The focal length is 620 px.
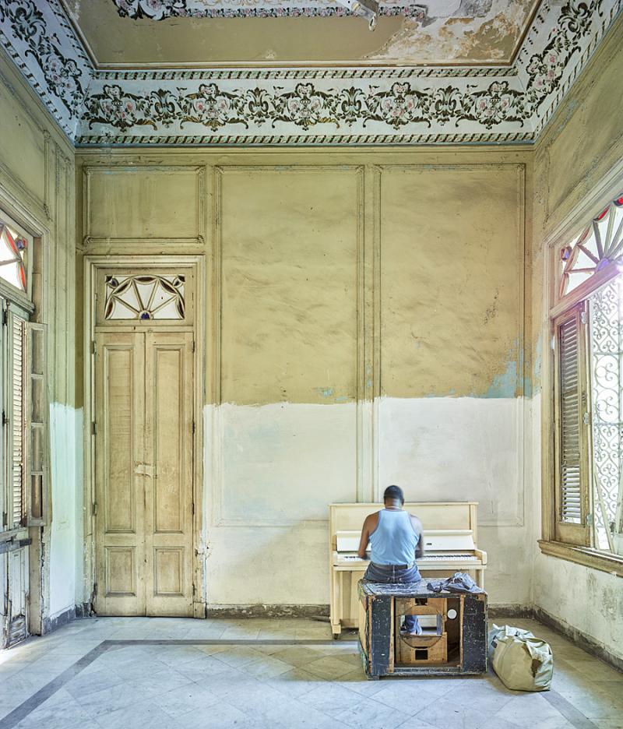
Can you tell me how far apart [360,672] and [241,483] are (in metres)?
1.97

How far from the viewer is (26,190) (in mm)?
4863

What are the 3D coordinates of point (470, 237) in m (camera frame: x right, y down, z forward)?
(1.47, -1.17, 5.72)

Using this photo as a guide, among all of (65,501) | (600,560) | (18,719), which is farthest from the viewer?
(65,501)

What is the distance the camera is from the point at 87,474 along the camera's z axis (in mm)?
5598

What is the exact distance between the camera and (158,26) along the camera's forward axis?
505cm

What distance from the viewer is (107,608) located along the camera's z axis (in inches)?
218

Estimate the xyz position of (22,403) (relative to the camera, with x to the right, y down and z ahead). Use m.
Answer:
(-2.31, 0.31, 4.96)

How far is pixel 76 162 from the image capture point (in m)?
5.79

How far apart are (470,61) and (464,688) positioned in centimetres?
497

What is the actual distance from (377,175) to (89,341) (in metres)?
3.06

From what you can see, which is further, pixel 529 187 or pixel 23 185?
pixel 529 187

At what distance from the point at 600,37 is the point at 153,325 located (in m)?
4.20

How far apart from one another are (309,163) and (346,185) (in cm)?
41

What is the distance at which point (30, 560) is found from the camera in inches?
197

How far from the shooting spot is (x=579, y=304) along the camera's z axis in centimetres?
488

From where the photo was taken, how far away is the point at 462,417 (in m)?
5.63

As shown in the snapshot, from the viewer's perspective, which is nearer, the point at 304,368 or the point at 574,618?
the point at 574,618

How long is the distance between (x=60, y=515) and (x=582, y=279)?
473 cm

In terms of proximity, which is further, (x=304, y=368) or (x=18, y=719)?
(x=304, y=368)

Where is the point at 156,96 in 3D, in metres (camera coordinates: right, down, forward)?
(-1.42, -2.45, 5.66)

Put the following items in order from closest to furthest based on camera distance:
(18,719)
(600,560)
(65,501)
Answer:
(18,719) → (600,560) → (65,501)

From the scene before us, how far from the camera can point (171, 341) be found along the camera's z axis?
5684mm
